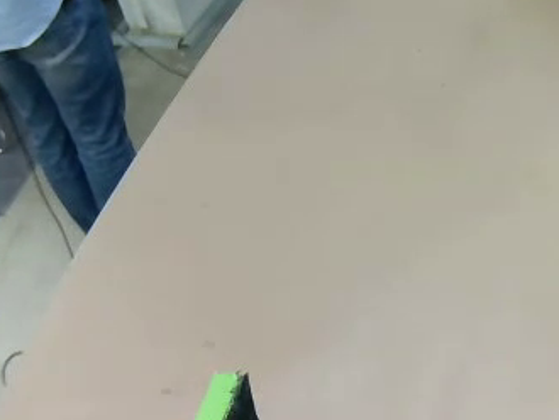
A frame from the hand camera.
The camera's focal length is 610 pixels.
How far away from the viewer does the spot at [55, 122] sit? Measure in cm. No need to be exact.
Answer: 138 cm
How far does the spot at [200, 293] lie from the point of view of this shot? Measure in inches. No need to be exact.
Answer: 23 in
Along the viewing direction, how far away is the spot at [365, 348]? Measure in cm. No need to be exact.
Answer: 52 cm
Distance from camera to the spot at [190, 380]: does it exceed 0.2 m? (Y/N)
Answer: Y
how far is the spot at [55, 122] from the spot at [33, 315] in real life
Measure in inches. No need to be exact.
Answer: 25 in
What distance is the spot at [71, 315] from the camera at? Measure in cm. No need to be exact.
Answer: 60 cm
